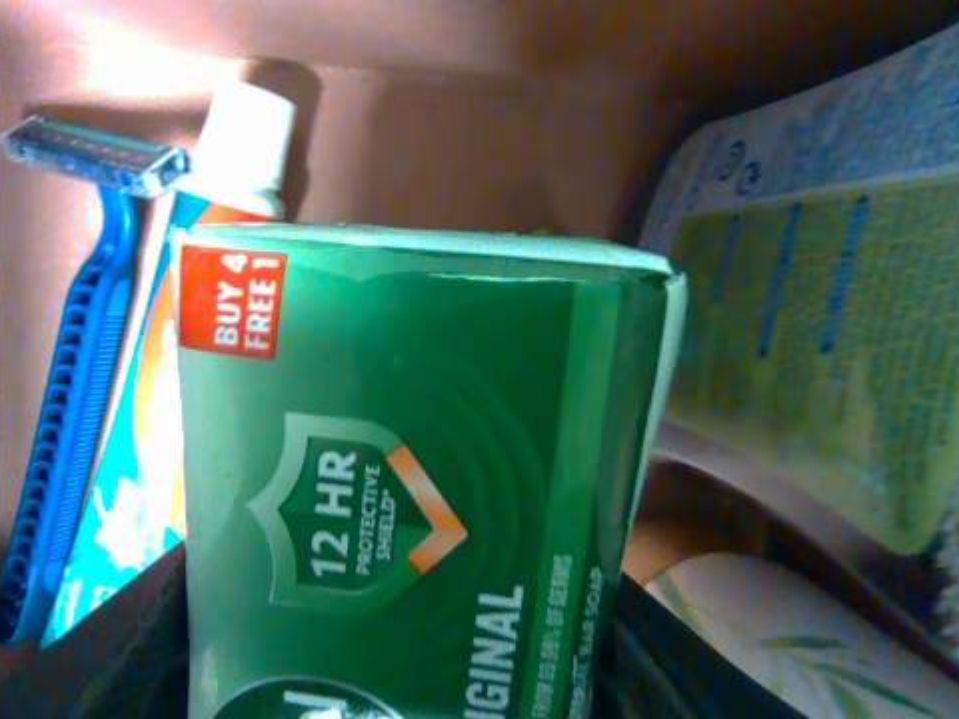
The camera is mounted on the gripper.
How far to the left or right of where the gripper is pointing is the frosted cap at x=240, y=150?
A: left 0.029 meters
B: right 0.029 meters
A: left 0.029 meters
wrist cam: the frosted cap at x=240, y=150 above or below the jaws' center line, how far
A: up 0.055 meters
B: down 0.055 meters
A: up 0.055 meters
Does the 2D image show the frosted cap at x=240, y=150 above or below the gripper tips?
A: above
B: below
A: above
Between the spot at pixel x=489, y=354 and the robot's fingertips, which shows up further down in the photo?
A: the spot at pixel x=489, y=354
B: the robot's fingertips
B: the robot's fingertips
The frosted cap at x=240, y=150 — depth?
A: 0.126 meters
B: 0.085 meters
A: 0.126 meters
